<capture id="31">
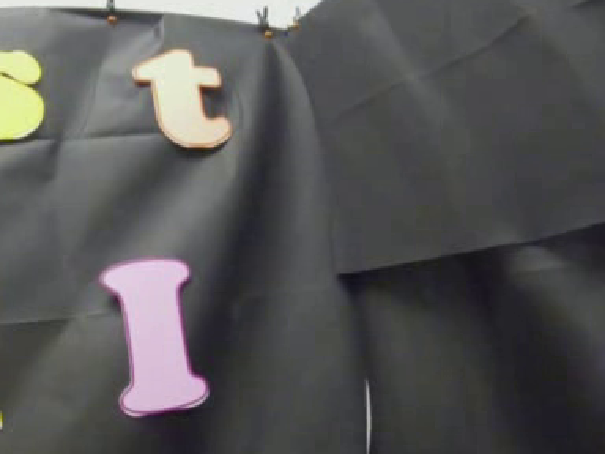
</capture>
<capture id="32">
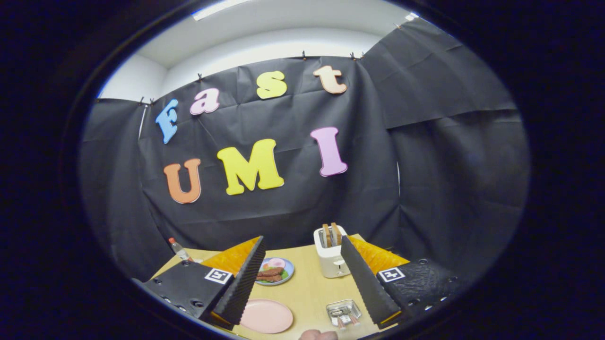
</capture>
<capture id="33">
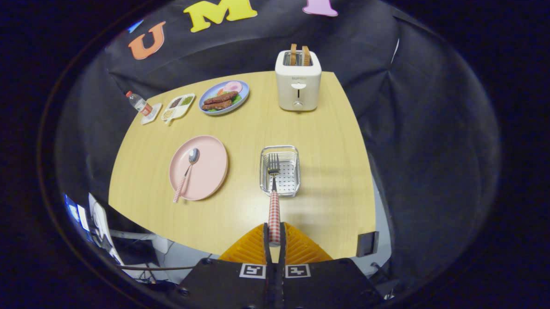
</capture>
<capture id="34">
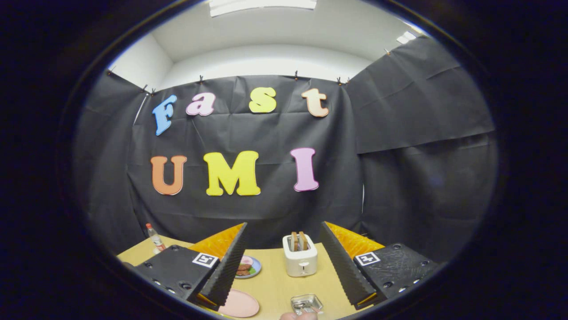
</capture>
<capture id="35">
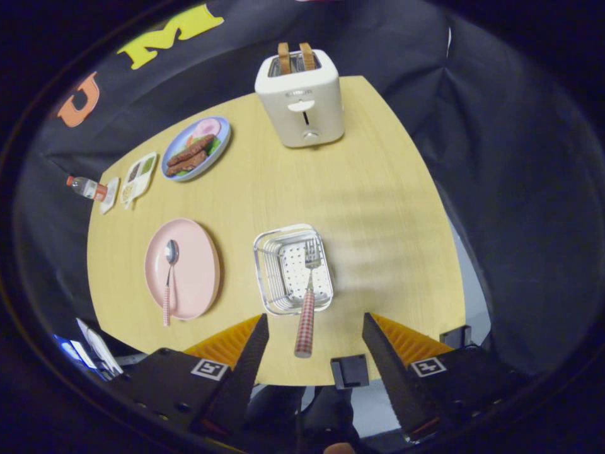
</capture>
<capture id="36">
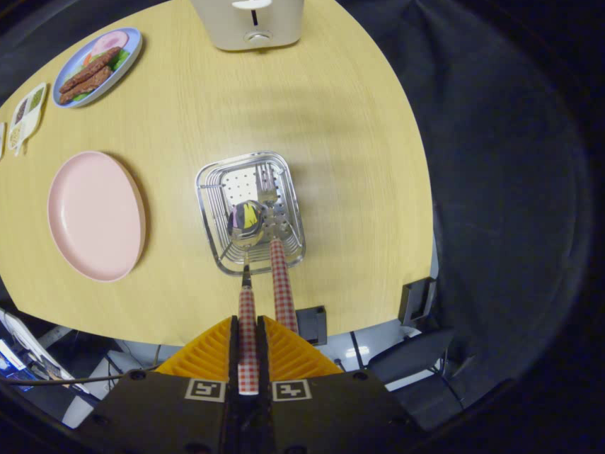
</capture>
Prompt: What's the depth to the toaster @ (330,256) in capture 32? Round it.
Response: 40 cm

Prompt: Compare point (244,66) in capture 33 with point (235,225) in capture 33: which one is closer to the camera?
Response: point (235,225) in capture 33

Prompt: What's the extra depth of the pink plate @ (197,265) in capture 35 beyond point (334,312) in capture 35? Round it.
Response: 6 cm

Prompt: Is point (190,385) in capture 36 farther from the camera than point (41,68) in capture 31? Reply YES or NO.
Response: NO

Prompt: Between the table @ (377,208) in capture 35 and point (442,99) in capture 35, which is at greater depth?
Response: point (442,99) in capture 35

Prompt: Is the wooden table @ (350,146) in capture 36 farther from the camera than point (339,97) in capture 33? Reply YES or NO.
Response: NO

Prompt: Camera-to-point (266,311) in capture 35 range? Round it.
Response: 30 cm

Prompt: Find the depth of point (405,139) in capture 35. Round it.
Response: 34 cm

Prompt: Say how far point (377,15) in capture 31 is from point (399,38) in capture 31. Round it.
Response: 10 cm

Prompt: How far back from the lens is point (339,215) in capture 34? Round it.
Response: 88 cm

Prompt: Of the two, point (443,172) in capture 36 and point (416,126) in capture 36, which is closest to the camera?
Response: point (416,126) in capture 36

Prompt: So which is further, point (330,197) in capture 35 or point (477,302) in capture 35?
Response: point (477,302) in capture 35

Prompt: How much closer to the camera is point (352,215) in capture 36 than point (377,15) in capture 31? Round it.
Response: 75 cm

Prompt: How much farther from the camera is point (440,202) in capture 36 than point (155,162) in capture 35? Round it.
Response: 27 cm

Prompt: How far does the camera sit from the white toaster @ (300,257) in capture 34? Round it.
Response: 40 cm

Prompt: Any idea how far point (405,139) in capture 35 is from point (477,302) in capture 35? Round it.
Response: 92 cm

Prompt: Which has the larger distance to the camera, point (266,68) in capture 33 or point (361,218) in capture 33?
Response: point (266,68) in capture 33

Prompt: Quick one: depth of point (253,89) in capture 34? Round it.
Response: 101 cm

